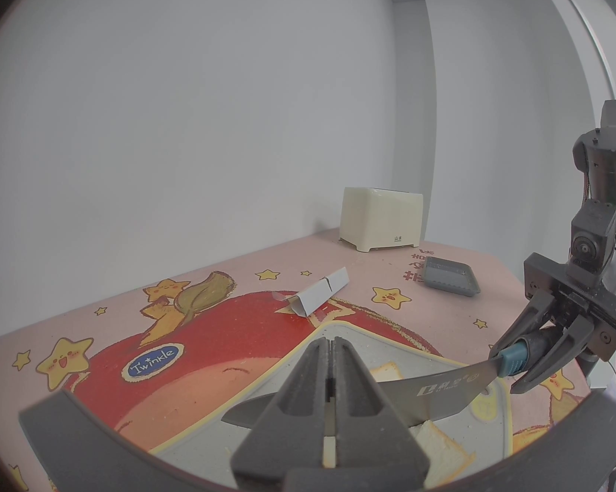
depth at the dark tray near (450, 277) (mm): 291
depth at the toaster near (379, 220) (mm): 430
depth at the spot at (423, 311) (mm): 218
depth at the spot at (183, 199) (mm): 273
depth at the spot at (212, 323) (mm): 191
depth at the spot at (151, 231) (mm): 241
